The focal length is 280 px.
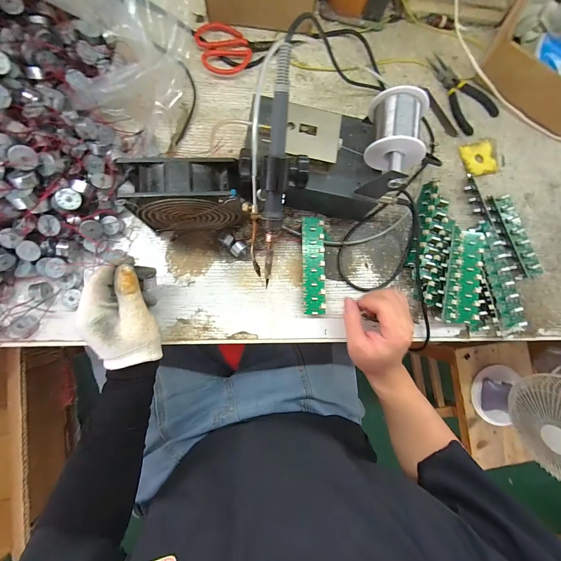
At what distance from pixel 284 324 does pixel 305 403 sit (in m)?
0.17

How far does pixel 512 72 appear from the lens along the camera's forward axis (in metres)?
0.43

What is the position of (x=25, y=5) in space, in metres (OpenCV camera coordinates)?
(-0.298, -0.321, 0.327)

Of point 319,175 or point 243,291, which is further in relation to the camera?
point 243,291

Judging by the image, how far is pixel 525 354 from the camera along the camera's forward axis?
2.453ft

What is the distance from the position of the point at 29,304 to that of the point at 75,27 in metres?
0.33

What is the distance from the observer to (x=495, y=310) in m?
0.41

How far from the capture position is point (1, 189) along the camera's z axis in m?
0.29

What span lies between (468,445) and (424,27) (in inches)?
36.34

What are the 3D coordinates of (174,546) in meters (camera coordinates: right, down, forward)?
(-0.089, 0.223, 0.235)

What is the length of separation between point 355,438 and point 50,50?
0.70 m

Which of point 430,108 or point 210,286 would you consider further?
point 430,108

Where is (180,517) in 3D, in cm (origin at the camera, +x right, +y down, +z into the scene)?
(-9.7, 23.0, 27.2)

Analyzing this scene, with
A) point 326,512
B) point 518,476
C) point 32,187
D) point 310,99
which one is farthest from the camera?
point 518,476

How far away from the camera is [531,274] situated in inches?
17.25

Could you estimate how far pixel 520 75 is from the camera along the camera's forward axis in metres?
0.43

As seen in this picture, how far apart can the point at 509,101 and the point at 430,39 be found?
0.550 feet

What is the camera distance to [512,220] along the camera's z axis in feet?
1.46

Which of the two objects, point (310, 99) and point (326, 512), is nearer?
point (326, 512)

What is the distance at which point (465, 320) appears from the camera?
406 mm

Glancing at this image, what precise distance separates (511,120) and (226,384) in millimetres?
656

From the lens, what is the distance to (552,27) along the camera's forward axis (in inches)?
18.70

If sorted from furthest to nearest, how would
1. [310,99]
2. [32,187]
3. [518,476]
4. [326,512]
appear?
[518,476]
[310,99]
[32,187]
[326,512]
